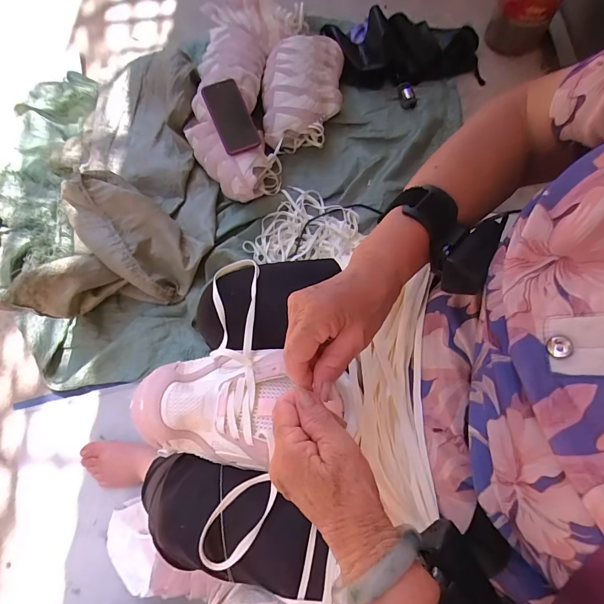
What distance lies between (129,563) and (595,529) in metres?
0.698

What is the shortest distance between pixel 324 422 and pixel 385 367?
0.122 meters

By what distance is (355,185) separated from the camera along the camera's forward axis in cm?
89.6

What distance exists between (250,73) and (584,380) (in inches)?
38.32

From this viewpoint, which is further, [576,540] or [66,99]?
[66,99]

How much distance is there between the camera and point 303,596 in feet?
1.113

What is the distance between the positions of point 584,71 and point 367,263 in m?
0.195

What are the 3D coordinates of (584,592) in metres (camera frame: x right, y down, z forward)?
(0.143, 0.147, 0.188)

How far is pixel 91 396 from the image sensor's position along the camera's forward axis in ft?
2.553

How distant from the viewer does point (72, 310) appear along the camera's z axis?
0.756m

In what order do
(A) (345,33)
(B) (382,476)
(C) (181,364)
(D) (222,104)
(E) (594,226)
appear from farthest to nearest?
(A) (345,33)
(D) (222,104)
(C) (181,364)
(B) (382,476)
(E) (594,226)

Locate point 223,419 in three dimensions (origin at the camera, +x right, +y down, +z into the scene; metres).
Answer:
(-0.075, 0.112, 0.351)

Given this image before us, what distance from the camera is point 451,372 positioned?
0.998 feet

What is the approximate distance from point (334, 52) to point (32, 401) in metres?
1.167

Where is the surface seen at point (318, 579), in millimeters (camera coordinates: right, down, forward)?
(15, 259, 344)

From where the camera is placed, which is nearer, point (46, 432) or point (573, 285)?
point (573, 285)

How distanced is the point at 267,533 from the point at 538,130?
1.351ft

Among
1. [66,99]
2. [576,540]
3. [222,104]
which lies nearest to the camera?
[576,540]

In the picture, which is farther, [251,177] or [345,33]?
[345,33]

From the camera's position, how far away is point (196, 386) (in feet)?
1.211

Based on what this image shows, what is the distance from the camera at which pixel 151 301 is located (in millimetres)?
842

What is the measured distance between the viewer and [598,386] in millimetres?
193

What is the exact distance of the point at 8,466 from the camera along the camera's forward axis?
0.729 meters
